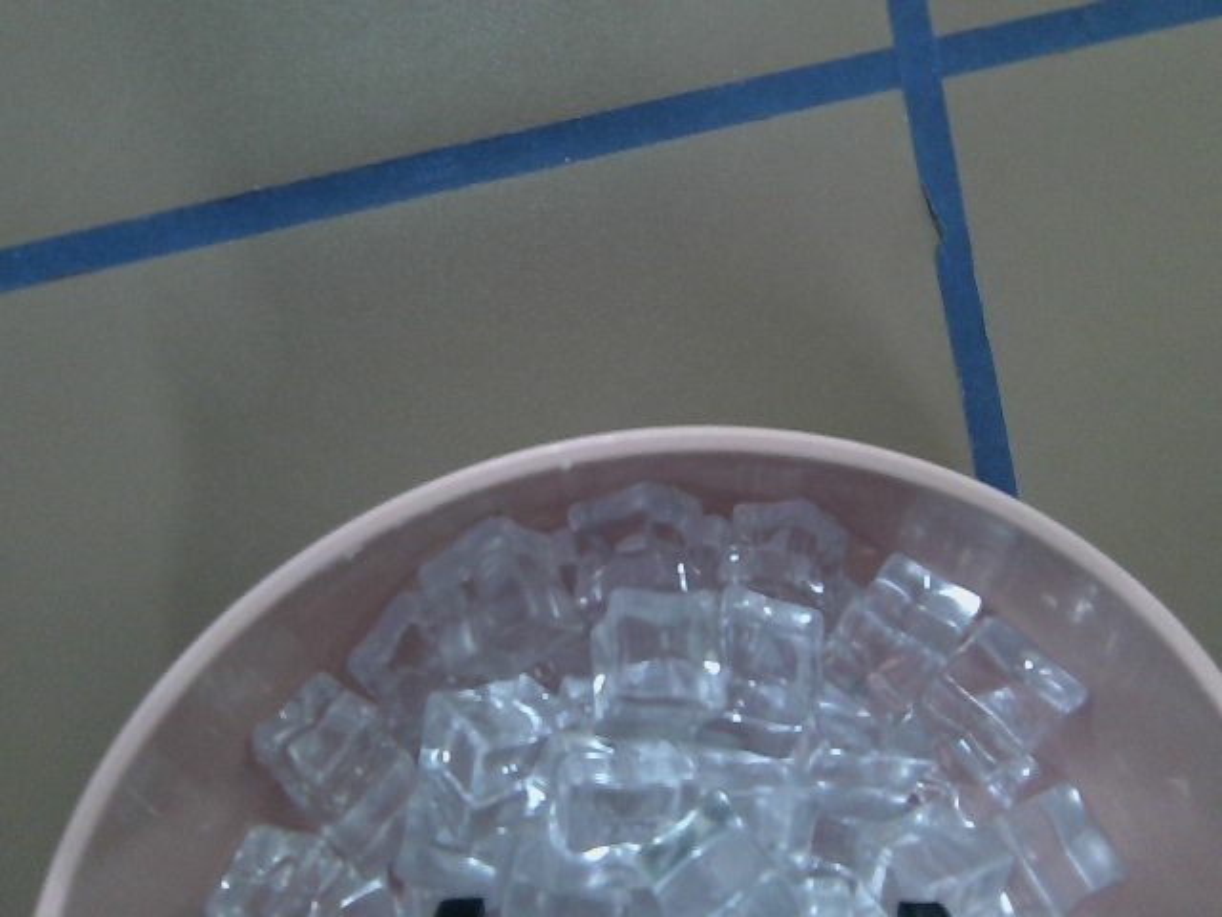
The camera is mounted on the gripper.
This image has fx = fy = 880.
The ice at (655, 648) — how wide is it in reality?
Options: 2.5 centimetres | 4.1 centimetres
2.5 centimetres
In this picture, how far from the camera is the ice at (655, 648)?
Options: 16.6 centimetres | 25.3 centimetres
16.6 centimetres
